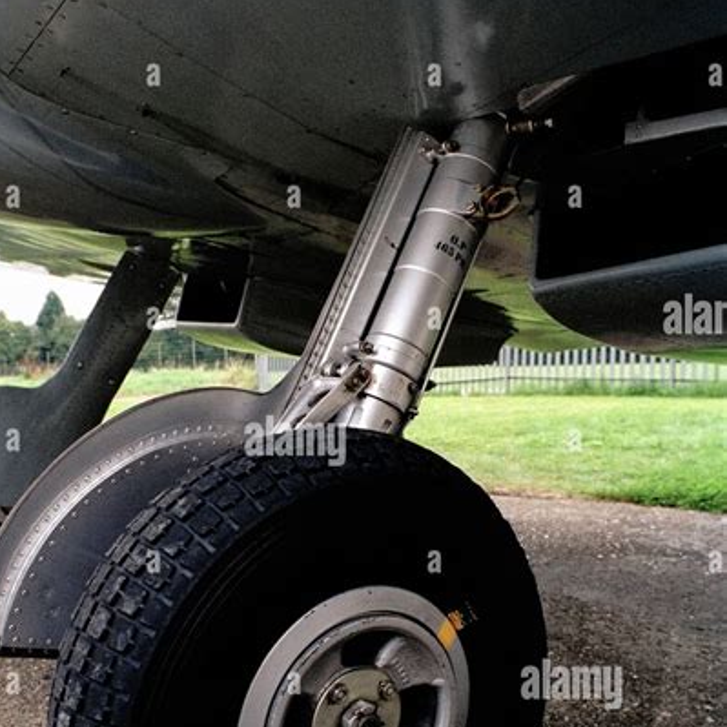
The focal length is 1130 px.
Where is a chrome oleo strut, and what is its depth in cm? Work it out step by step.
Location: (399, 281)
Endpoints: (327, 423), (480, 121)
Size in pixels = sqrt((480 - 327)^2 + (423 - 121)^2) = 339 px
Physical size: about 45.3 cm
Depth = focal length * physical size / size in pixels = 1130 * 45.3 / 339 = 151.0 cm
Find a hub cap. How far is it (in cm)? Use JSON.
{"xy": [352, 722], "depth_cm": 134.4}
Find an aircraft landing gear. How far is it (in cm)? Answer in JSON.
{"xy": [312, 636], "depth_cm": 130.4}
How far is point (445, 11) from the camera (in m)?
1.315
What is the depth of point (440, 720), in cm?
139.9
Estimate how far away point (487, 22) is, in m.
1.332
